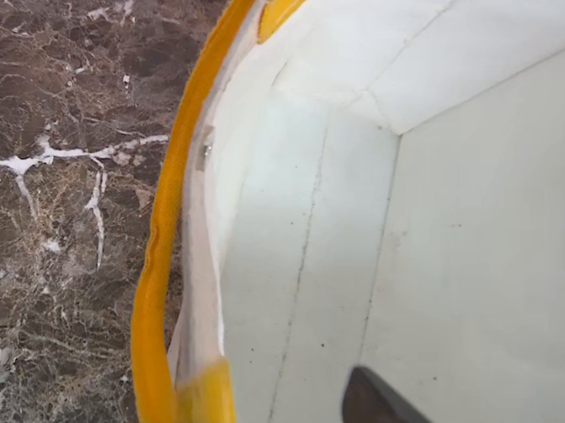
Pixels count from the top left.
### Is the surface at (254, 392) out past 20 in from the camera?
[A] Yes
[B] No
[B] No

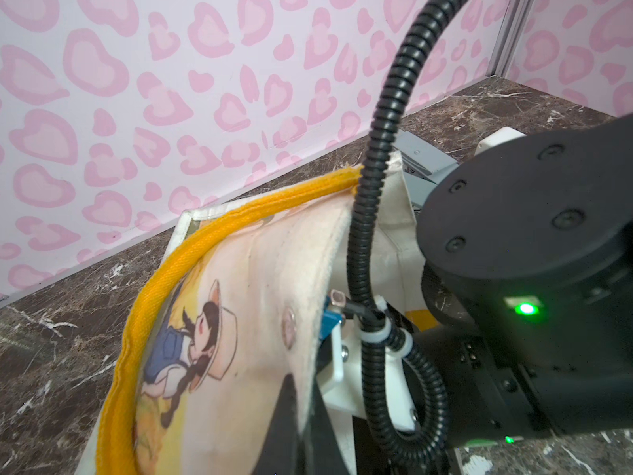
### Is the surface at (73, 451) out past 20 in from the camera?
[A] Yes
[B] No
[B] No

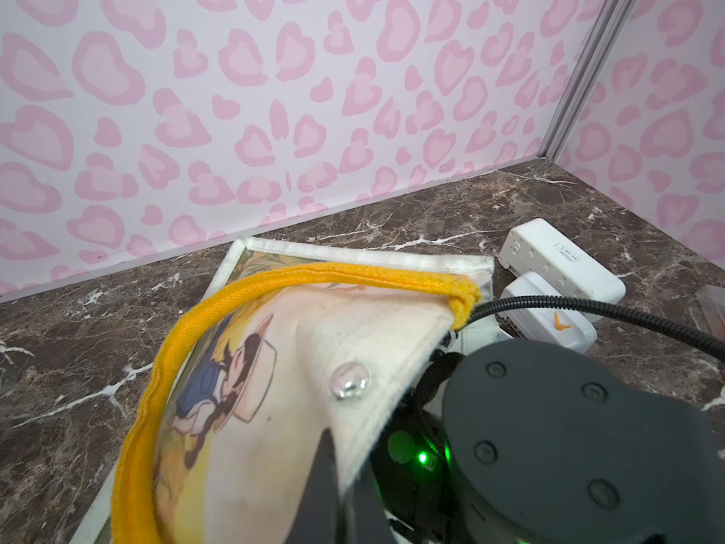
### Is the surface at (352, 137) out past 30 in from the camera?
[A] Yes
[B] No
[B] No

